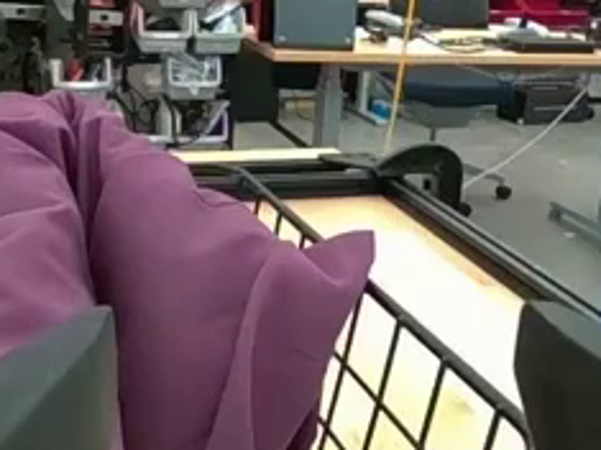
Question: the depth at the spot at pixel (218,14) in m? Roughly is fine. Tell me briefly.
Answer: Roughly 2.3 meters.

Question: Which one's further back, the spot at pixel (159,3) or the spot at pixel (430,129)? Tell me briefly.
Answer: It's the spot at pixel (430,129).

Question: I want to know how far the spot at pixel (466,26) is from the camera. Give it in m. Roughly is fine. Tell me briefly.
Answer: I'd estimate 3.3 meters.

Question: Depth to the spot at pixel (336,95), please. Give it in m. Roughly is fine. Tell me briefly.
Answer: Somewhere near 2.7 meters.

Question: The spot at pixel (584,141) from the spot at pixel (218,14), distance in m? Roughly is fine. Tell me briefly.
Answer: Around 2.9 meters.

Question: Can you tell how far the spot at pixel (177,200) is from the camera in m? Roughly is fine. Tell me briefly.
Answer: Estimated at 0.3 meters.

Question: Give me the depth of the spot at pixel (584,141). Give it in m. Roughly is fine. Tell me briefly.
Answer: Maybe 4.6 meters.

